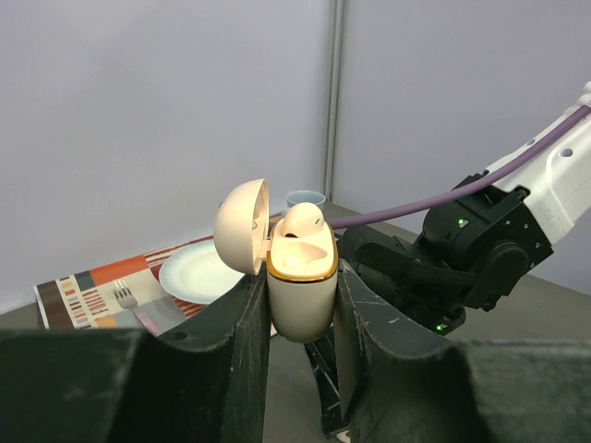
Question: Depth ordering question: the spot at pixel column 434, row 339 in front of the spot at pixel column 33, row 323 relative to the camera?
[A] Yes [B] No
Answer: [A] Yes

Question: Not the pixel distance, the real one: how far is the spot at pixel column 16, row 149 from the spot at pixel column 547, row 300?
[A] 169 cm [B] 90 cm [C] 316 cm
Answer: [B] 90 cm

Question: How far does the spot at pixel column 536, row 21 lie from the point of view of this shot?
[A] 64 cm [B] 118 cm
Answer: [A] 64 cm

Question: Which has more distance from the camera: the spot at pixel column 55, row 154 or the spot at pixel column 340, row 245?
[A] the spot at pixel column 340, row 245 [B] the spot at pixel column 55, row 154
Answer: [B] the spot at pixel column 55, row 154

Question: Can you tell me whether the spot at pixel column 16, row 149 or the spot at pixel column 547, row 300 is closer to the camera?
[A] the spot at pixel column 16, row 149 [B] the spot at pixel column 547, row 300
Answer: [A] the spot at pixel column 16, row 149

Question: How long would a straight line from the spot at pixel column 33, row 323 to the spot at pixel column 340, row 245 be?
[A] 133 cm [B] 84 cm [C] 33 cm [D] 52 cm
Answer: [D] 52 cm

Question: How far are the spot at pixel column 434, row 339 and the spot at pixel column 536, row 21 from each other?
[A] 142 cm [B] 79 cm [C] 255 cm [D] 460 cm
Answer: [B] 79 cm

